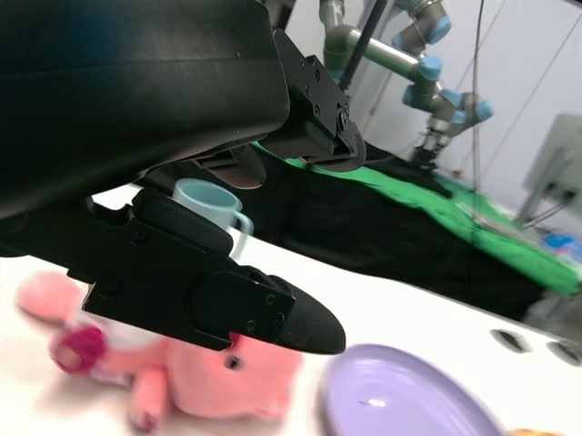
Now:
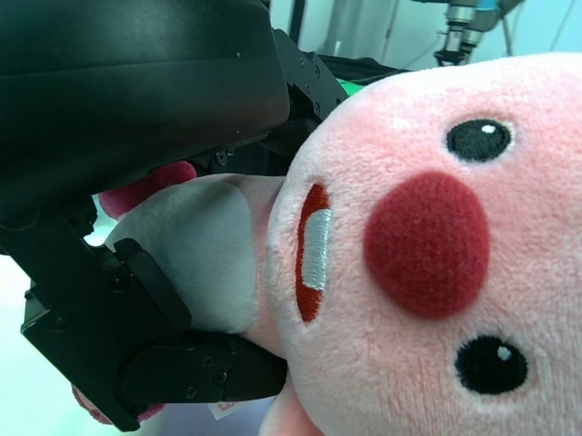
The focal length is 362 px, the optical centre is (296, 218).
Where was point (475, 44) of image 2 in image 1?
[443, 145]
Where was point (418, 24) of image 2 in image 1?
[398, 111]
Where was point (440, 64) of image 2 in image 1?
[417, 156]
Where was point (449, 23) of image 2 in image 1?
[429, 128]
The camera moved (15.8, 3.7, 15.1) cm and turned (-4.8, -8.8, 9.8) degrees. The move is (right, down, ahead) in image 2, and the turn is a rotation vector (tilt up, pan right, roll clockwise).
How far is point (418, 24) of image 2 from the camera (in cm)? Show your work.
Same point in image 1: (398, 111)
Lens distortion: small
With the camera's turn undone = (398, 111) rotated by (4.8, 8.8, -9.8) degrees = (441, 48)
Parallax in y = 48 - 24 = 24 px
Pixels from centre = 48 - 218 = -170 px
Depth = (focal length * move down - pixels from centre * move ahead) / parallax = (362 * 3.7 - (-170) * 15.1) / 24 = (1339.4 - (-2567)) / 24 = 3906.4 / 24 = 162.8 cm
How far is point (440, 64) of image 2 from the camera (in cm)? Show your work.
Same point in image 1: (417, 156)
Lens distortion: small
With the camera's turn undone = (417, 156) rotated by (4.8, 8.8, -9.8) degrees = (469, 93)
Parallax in x = 469 - 440 = 29 px
Pixels from centre = 469 - 296 = 173 px
Depth = (focal length * move right - pixels from centre * move ahead) / parallax = (362 * 15.8 - 173 * 15.1) / 29 = (5719.6 - 2612.3) / 29 = 3107.3 / 29 = 107.1 cm
